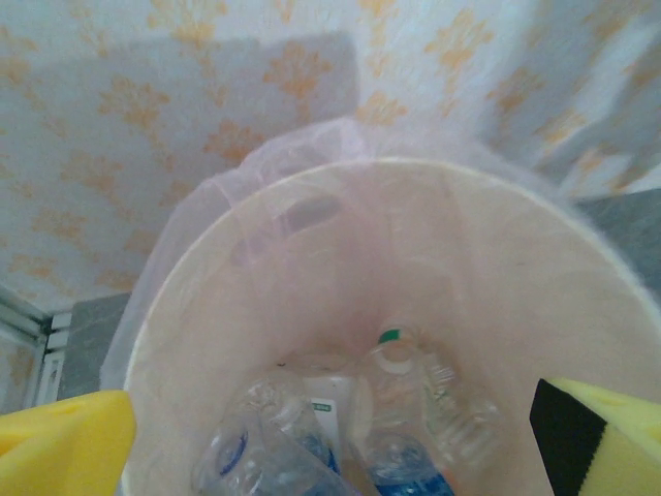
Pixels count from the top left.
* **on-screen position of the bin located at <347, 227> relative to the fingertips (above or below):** above
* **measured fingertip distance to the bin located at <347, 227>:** 216 mm
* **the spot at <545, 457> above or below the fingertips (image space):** below
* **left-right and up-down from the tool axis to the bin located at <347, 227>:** right 12 mm / down 46 mm
